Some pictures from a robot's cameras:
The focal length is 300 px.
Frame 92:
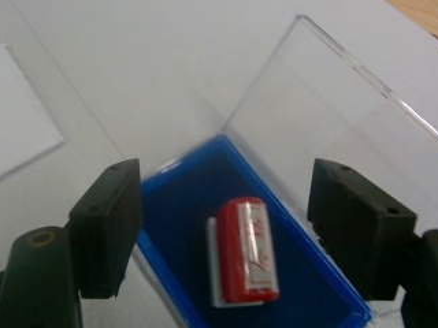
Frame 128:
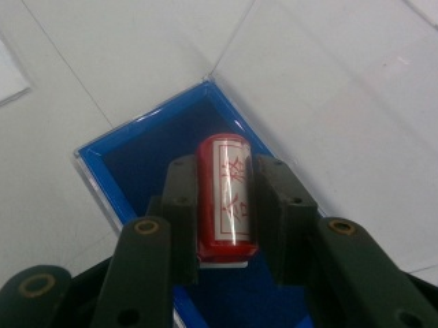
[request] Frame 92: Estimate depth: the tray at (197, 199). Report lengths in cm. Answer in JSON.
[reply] {"result_cm": 17.6}
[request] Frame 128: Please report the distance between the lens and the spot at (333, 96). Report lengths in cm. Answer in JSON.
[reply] {"result_cm": 19.9}
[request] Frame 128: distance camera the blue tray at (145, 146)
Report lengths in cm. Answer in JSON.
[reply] {"result_cm": 15.1}
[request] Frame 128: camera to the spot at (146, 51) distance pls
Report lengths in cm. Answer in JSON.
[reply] {"result_cm": 19.1}
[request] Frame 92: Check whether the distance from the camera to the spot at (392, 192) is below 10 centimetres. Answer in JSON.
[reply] {"result": false}
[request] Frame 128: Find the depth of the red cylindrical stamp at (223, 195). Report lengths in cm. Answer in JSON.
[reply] {"result_cm": 9.0}
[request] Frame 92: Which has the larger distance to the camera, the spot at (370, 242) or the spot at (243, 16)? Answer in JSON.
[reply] {"result": "spot at (243, 16)"}
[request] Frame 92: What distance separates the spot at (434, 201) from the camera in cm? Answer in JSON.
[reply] {"result_cm": 21.5}
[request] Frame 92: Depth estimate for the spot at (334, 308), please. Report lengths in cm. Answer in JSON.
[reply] {"result_cm": 16.1}
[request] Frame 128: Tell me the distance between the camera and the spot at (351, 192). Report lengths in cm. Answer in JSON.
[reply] {"result_cm": 17.7}
